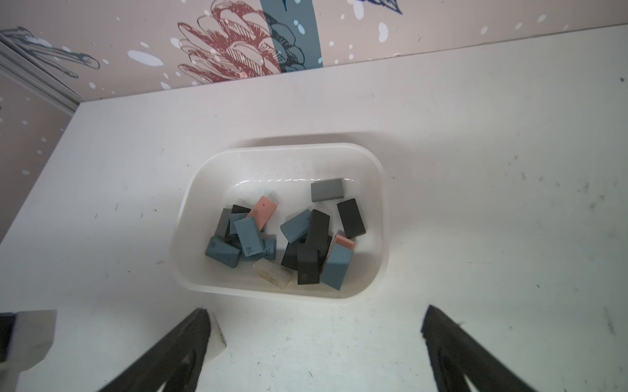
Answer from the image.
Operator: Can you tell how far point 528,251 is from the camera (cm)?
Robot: Looks like 24.2 centimetres.
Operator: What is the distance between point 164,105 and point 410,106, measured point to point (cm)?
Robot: Close to 48.5 centimetres.
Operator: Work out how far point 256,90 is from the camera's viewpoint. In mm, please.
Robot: The camera is 424 millimetres from point 256,90.
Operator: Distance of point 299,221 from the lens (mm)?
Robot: Roughly 290 millimetres.
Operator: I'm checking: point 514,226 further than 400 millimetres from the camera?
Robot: No
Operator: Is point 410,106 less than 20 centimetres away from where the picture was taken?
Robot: No
